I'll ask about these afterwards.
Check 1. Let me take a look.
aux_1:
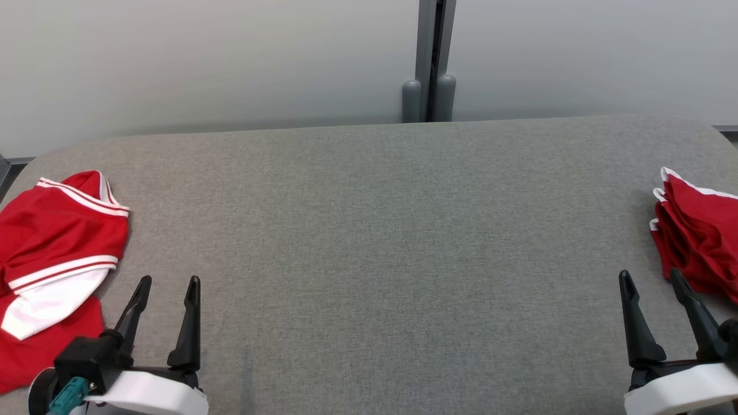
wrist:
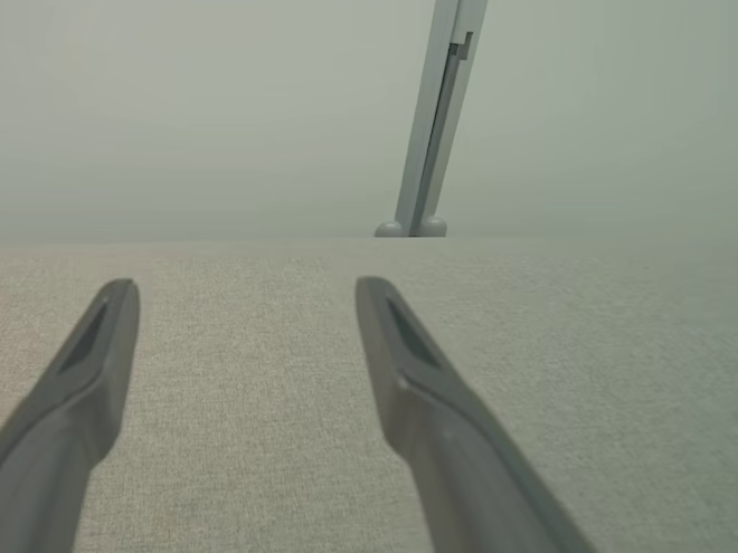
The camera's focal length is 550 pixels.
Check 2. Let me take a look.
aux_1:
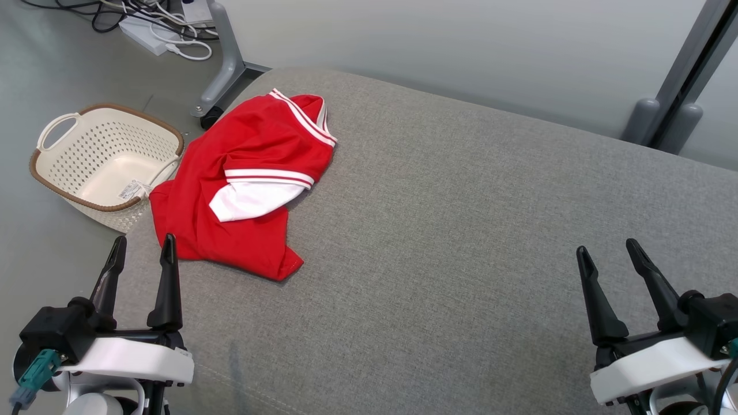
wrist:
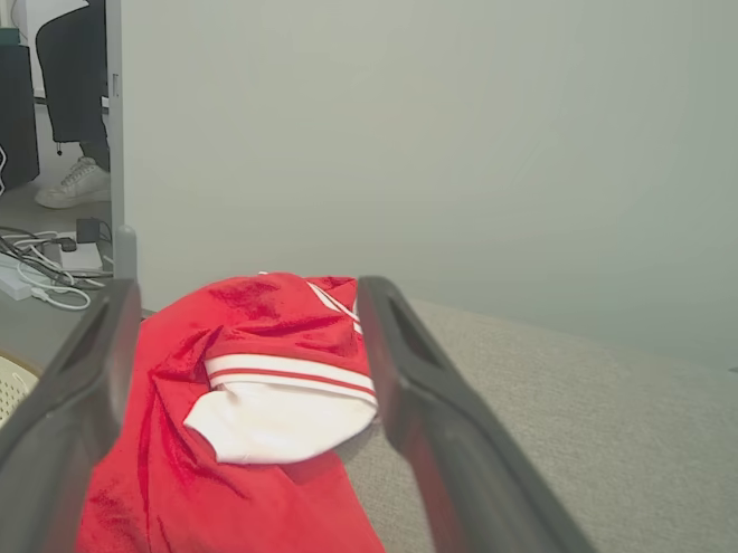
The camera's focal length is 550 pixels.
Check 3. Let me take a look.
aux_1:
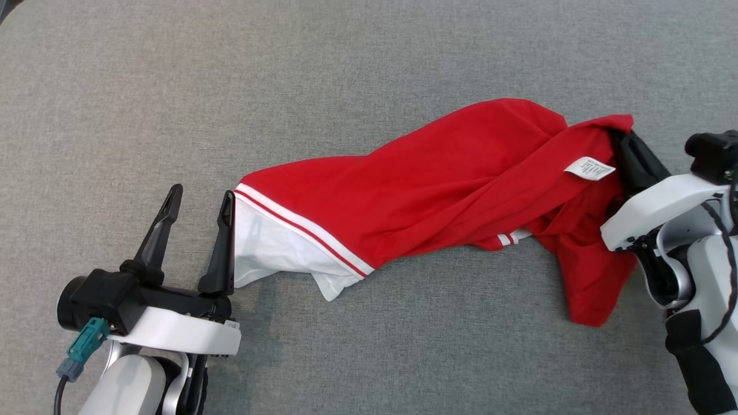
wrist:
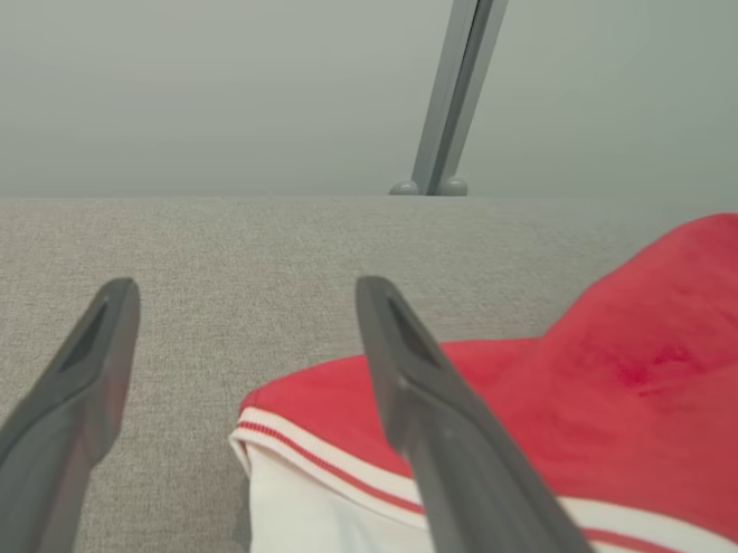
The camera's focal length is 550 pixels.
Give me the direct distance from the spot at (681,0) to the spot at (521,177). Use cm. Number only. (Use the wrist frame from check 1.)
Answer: 29.1
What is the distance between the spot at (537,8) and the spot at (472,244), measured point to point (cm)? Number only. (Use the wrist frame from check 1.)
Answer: 39.3
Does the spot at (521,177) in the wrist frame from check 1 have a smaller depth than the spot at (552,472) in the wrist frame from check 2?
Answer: No.
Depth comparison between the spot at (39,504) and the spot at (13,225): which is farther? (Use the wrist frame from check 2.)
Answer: spot at (13,225)
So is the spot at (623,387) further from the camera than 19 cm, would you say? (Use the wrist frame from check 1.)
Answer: Yes.
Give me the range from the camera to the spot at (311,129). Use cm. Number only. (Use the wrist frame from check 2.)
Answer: 80.7
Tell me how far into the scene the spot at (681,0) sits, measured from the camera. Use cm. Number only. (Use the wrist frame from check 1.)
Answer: 76.8
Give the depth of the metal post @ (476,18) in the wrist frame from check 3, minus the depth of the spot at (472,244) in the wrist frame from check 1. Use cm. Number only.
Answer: 14.4
